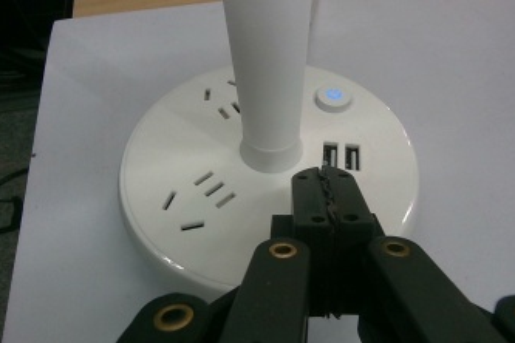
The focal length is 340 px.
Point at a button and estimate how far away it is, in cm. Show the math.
Pixel: (331, 96)
Opposite edges: (316, 98), (351, 98)
Span in pixels = 351 − 316 = 35 px
Physical span ≈ 1.5 cm
Depth = focal length × physical span ÷ span in pixels = 340 × 1.5 ÷ 35 = 14.6 cm
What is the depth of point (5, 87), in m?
1.090
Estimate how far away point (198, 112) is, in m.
0.141
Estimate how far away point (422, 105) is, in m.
0.189
